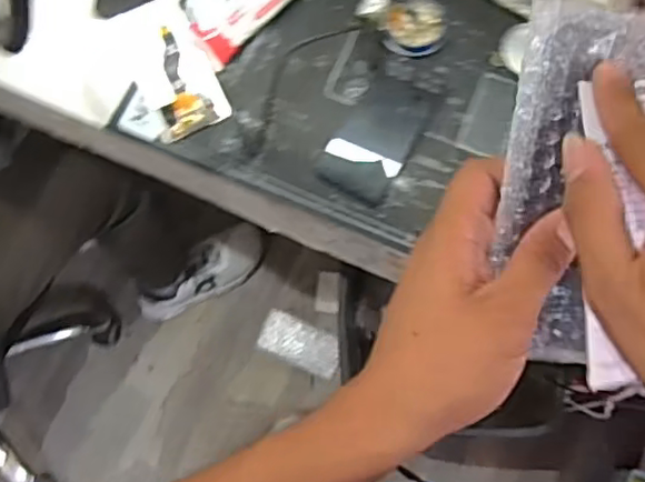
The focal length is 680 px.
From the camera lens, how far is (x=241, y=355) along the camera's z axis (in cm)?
144.6

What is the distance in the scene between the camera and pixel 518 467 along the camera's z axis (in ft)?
4.430

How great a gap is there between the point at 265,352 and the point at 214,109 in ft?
2.730

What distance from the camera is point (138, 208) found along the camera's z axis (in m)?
0.999

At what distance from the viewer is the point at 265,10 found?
68.8 cm

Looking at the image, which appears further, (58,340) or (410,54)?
(58,340)

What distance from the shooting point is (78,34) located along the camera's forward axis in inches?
27.74

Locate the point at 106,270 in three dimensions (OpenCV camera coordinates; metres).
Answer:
(-0.450, 0.057, 1.400)

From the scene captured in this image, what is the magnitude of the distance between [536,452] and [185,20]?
1.051 meters

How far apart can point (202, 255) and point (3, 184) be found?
501 mm

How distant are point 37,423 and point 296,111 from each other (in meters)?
1.008

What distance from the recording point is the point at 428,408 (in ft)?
1.013

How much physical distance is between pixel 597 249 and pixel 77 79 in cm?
59.6

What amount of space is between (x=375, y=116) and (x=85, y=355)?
95.3 centimetres

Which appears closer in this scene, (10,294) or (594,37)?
(594,37)

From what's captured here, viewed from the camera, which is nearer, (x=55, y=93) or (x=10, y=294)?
(x=55, y=93)

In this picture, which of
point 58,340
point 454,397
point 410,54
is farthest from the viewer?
point 58,340

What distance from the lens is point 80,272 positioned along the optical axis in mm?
1419

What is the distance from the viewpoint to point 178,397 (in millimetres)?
1406

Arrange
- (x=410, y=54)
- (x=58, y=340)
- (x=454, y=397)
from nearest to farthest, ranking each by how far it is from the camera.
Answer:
1. (x=454, y=397)
2. (x=410, y=54)
3. (x=58, y=340)

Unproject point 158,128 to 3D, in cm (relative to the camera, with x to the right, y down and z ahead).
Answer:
(-16.9, -11.7, 68.0)

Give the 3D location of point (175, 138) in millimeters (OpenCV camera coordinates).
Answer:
(-150, -106, 677)

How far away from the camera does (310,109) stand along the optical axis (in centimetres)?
68.4
